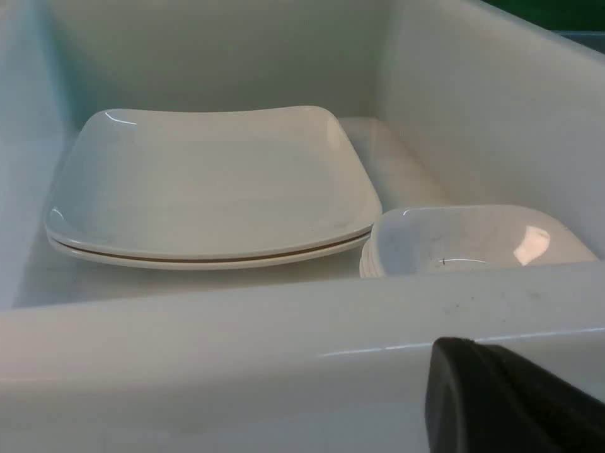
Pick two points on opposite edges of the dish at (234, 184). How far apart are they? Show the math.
True span ≈ 24.1 cm
Opposite edges: (55, 186), (370, 182)
Apparent span = √((370 − 55)² + (186 − 182)²) = 315 px
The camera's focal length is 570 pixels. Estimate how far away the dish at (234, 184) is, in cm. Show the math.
Depth = focal length × true span / apparent span = 570 × 24.1 / 315 = 43.6 cm
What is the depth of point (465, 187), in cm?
45.2
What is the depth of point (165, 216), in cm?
41.7
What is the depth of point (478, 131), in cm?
43.1
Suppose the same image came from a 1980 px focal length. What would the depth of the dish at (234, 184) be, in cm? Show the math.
Depth = focal length × true span / apparent span = 1980 × 24.1 / 315 = 151.5 cm
